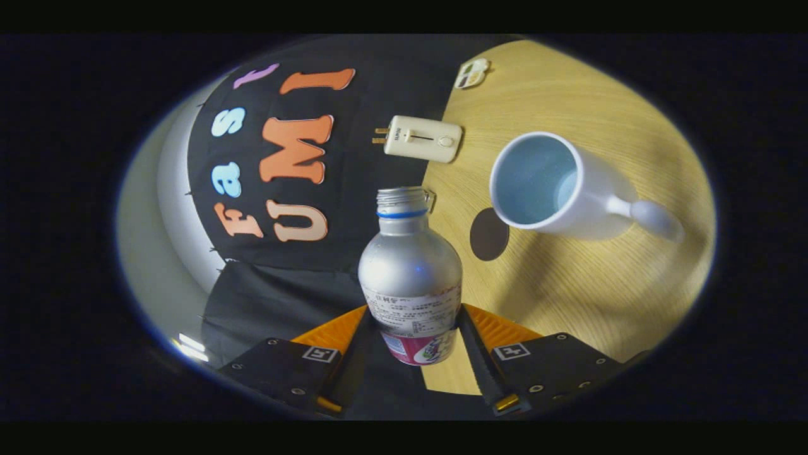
(1) 10 cm of clearance, enough for the silver metal bottle at (410, 272)? (yes/no)
Solution: yes
(2) Could you estimate how far the cream plug-in timer switch at (421, 139) is from the camera?
Solution: approx. 39.6 cm
(3) Identify the one closer to the camera: the white cup at (546, 184) or the round dark brown coaster at (489, 234).
Solution: the white cup
